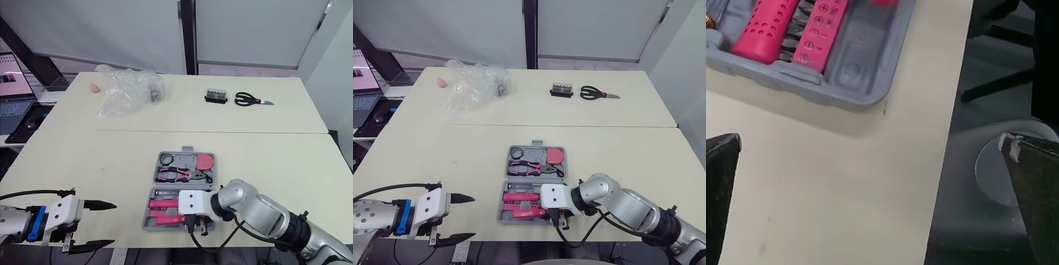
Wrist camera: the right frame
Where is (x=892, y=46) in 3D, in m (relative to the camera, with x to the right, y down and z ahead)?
(0.005, -0.043, 0.189)

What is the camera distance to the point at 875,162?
194mm

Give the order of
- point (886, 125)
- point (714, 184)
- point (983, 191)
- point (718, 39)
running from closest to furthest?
point (714, 184) → point (718, 39) → point (886, 125) → point (983, 191)

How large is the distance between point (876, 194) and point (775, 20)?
3.94 inches

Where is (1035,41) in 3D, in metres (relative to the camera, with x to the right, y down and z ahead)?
(0.121, -0.072, 0.313)

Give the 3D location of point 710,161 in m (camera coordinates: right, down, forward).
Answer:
(-0.035, 0.006, 0.074)

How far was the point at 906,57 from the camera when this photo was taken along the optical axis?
0.698 feet

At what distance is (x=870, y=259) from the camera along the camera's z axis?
0.594 feet

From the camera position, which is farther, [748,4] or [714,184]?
[748,4]

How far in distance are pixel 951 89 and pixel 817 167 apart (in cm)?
8.4

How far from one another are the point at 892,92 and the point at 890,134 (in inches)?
0.91

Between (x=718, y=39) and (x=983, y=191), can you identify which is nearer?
(x=718, y=39)

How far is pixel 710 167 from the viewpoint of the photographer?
0.074 m

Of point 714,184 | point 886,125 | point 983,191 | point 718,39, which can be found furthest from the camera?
point 983,191

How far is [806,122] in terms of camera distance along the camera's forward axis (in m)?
0.193

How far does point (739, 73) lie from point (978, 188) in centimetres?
18.2

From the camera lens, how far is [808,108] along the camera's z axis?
19.5 centimetres

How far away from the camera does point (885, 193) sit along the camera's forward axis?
7.51 inches

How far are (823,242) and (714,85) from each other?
97mm

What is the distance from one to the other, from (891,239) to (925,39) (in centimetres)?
11.0

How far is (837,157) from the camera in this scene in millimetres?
191

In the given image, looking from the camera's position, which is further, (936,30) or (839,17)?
(936,30)

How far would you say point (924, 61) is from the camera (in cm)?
21.4
